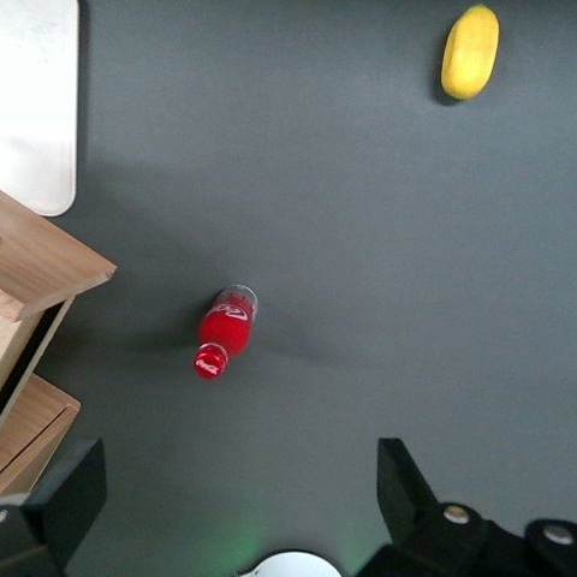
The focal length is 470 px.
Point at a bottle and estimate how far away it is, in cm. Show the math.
Location: (226, 325)
Edges: (203, 318), (246, 345)
Size in pixels = √((246 - 203)² + (345 - 318)²) = 51 px
Real size ≈ 5.2 cm
Distance = focal length × real size / size in pixels = 470 × 5.2 / 51 = 47.9 cm
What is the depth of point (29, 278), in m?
0.302
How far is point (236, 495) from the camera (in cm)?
67.7
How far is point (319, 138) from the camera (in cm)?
53.9
